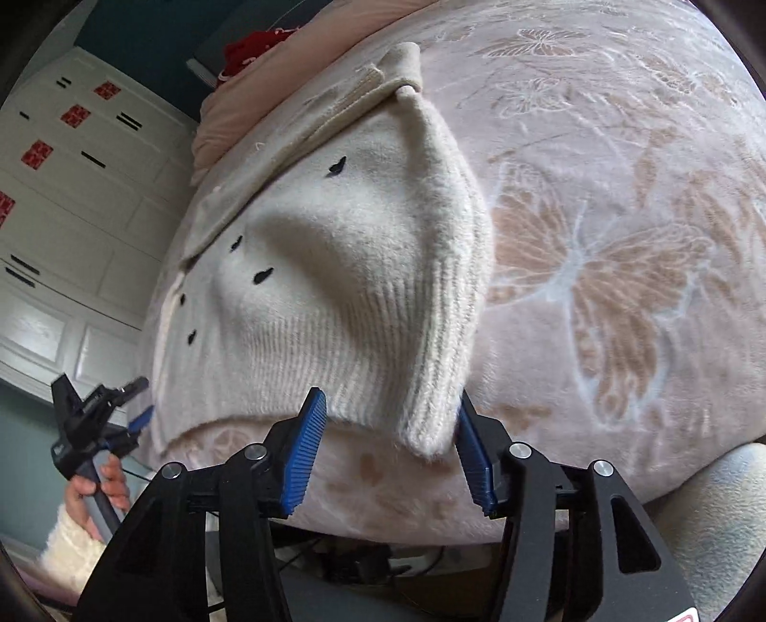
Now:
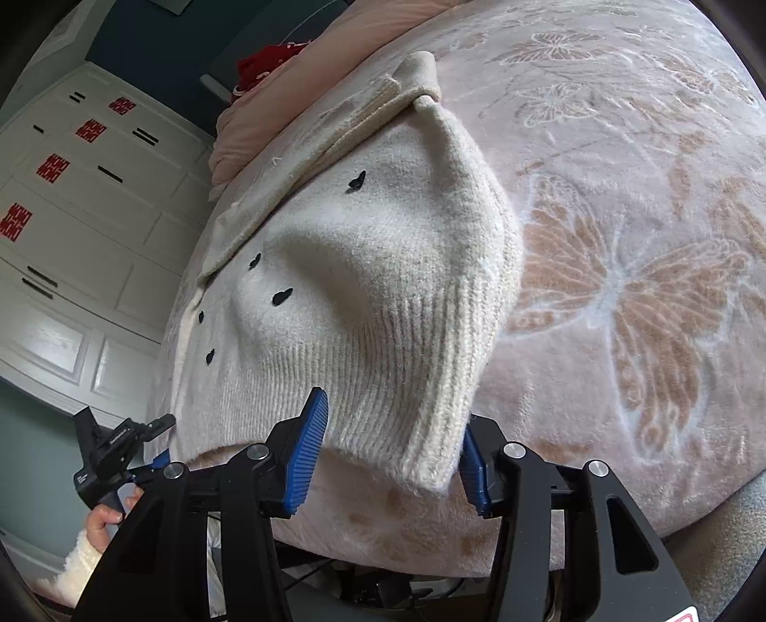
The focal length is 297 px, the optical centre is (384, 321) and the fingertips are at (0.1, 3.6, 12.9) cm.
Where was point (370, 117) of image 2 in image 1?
[353, 106]
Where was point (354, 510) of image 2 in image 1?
[331, 476]
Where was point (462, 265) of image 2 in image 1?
[434, 249]
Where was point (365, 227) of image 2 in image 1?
[344, 210]
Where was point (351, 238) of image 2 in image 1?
[331, 221]
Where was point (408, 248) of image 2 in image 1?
[388, 234]
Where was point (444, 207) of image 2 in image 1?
[417, 192]
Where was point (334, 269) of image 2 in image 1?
[314, 250]
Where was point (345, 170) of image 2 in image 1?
[326, 155]
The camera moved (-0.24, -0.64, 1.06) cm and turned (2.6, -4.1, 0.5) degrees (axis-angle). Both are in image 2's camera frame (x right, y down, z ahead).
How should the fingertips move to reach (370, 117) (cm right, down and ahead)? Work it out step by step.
Match in image 1: (353, 106)
Lens distortion: too large to triangulate
Estimated depth ≈ 24.5 cm
Right of the camera ≈ -1.4 cm
Down from the camera ≈ -20.3 cm
From the fingertips = (right, down, depth) - fingertips = (-1.4, -20.3, 24.5) - (0.1, 3.6, 12.9) = (-1.5, -23.9, 11.6) cm
Between the fingers? no
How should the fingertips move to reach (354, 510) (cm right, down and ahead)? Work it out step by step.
Match in image 1: (331, 476)
Lens distortion: too large to triangulate
Estimated depth ≈ 13.0 cm
Right of the camera ≈ -1.6 cm
Down from the camera ≈ 9.7 cm
From the fingertips = (right, down, depth) - fingertips = (-1.6, 9.7, 13.0) - (0.1, 3.6, 12.9) = (-1.7, 6.1, 0.1) cm
Between the fingers? no
